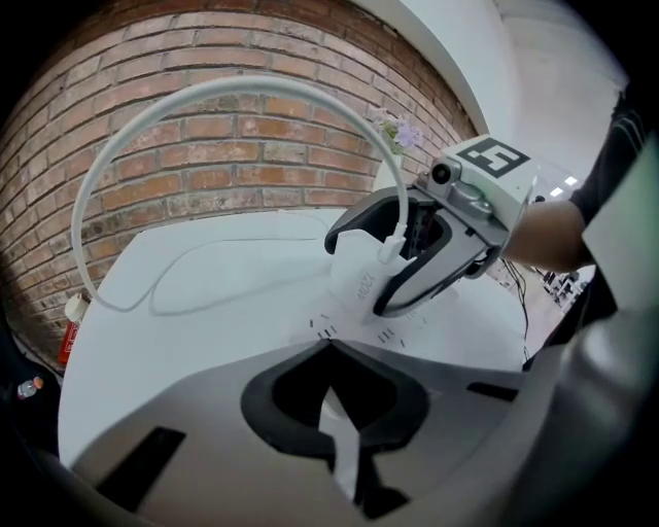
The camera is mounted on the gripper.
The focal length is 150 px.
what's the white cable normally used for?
It's normally used to carry power from a charger to a device.
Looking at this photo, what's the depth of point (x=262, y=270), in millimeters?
About 219 mm.
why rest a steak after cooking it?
Resting lets the juices settle so less runs out when you cut it.
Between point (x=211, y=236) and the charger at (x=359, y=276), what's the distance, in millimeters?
About 314 mm.
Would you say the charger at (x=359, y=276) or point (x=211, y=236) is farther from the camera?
Point (x=211, y=236).
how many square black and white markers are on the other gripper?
There is one black and white marker visible on it.
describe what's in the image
A hand-held gripper holds a white charger with a white cable looping over a white table, with a brick wall behind it and another gripper in the foreground.
